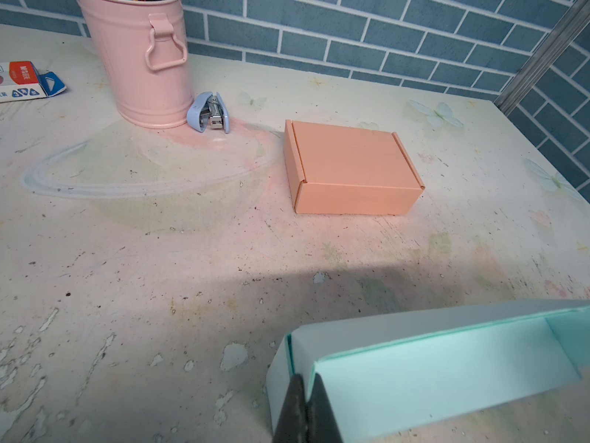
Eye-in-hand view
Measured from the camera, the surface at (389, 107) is 48.7cm away.
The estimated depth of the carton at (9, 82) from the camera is 29.9cm.
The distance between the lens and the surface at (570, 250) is 35.1cm.
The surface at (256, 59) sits 50.1cm from the camera.
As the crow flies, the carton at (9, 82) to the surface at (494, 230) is 61.8cm.
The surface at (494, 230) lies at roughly 34.1cm from the camera.
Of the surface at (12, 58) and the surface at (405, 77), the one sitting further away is the surface at (405, 77).
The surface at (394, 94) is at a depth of 52.7cm.
